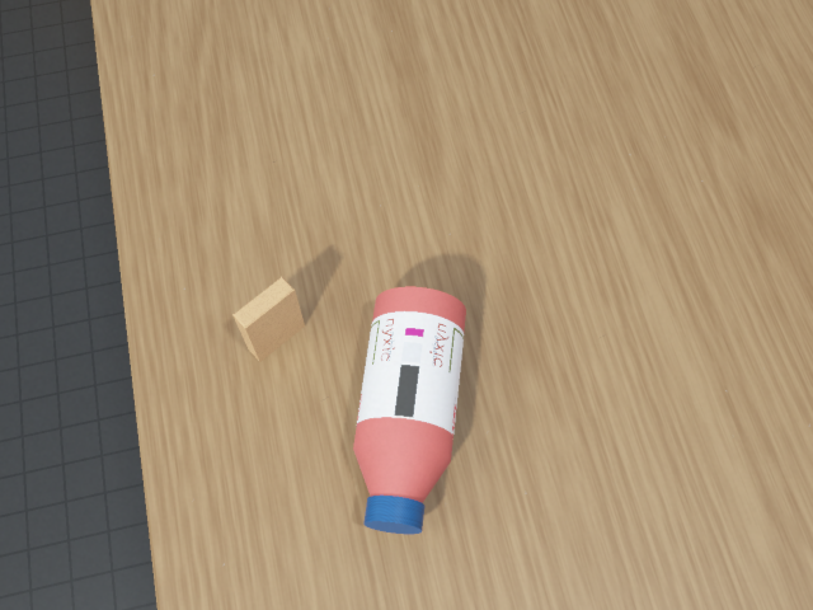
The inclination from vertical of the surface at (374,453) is 45 deg.
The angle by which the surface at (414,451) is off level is 32 deg.
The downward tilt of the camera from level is 65 deg.
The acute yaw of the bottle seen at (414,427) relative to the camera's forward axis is 8 deg.
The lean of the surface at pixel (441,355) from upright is 54 deg.
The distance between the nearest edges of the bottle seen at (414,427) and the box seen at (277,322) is 1.7 in.
